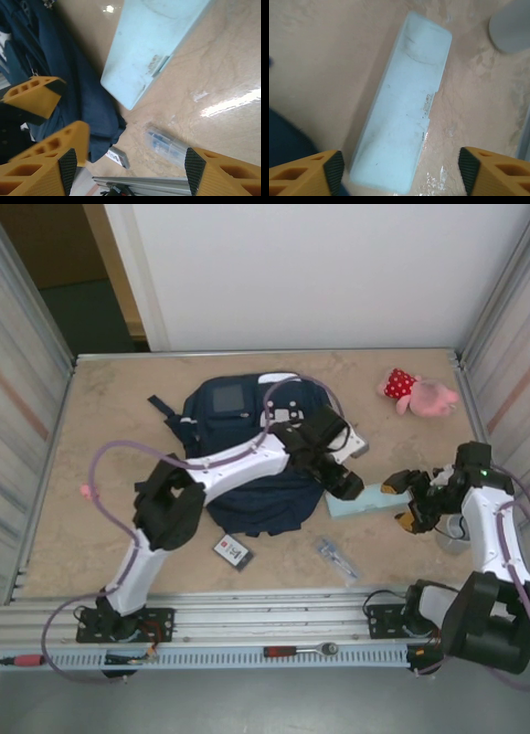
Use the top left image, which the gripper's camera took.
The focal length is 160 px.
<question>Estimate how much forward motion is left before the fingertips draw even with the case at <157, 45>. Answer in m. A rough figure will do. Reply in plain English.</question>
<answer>For the fingertips to be even with the case at <157, 45>, the arm must advance 0.08 m.</answer>
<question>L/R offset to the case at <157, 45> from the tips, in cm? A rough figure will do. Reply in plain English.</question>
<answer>The lateral move that lines the hand up with the case at <157, 45> is 2 cm to the right.</answer>
